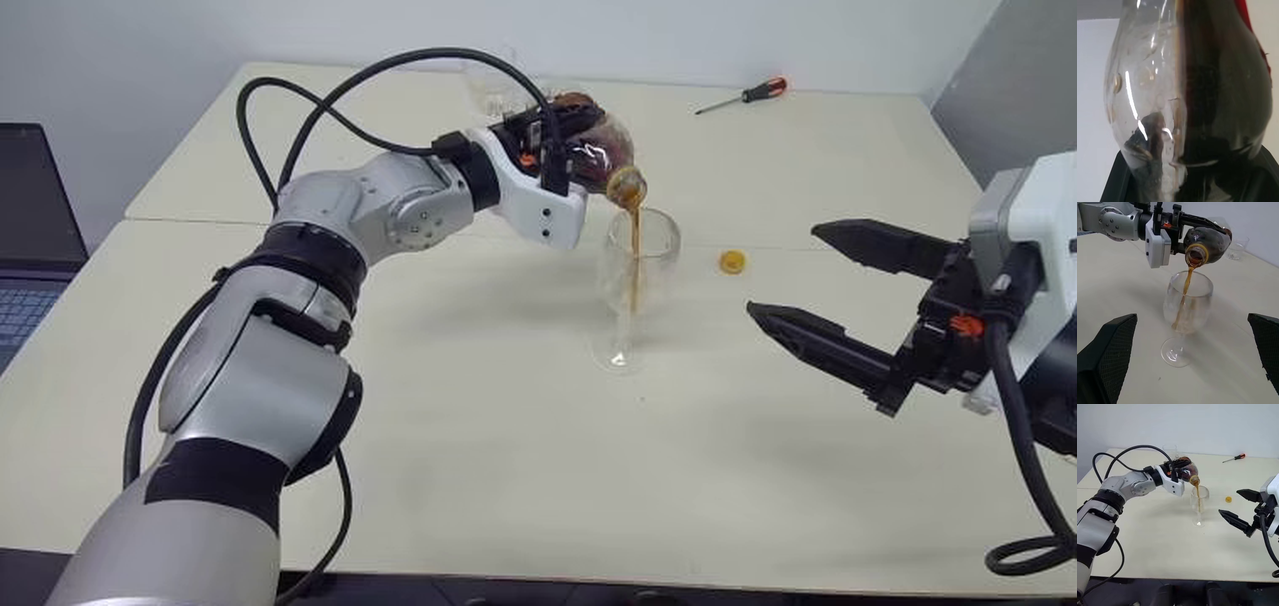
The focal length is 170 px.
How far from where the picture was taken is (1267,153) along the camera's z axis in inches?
3.18

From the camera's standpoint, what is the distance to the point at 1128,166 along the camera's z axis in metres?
0.065

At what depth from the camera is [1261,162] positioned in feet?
0.231

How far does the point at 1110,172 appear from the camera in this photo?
0.205 ft

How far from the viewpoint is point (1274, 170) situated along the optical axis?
6.8 centimetres
